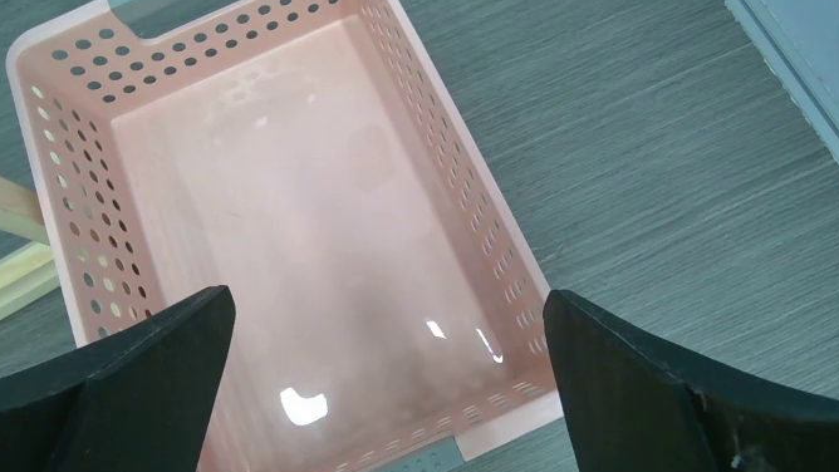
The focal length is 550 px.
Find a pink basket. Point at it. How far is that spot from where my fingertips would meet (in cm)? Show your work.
Where the fingertips would meet: at (384, 302), depth ≈ 14.9 cm
Pink basket: at (255, 157), depth ≈ 35.9 cm
Ahead = object depth - fingertip depth = 35.9 - 14.9 = 21.0 cm
Right of the fingertips ≈ -8.9 cm
Down from the fingertips ≈ -7.0 cm
Total distance = √(ahead² + right² + down²) = √(21.0² + (-8.9)² + (-7.0)²) = 23.9 cm
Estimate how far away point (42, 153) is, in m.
0.285
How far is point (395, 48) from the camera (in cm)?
31.8
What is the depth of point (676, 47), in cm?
35.6
